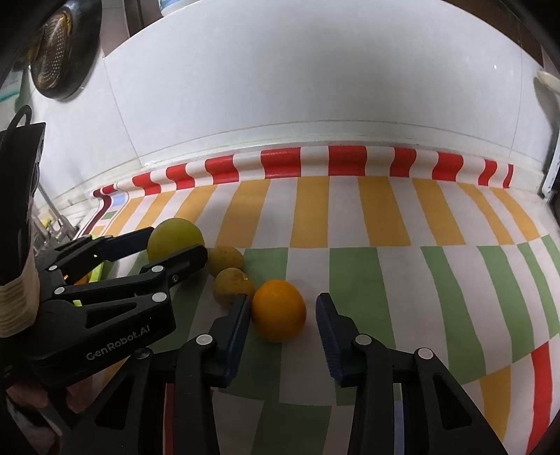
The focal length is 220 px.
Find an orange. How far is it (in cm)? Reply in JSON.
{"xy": [279, 313], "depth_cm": 10.7}
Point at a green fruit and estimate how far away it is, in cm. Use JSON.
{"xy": [175, 234], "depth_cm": 14.1}
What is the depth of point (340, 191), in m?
0.22
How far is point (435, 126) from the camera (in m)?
0.19
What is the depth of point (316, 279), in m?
0.15
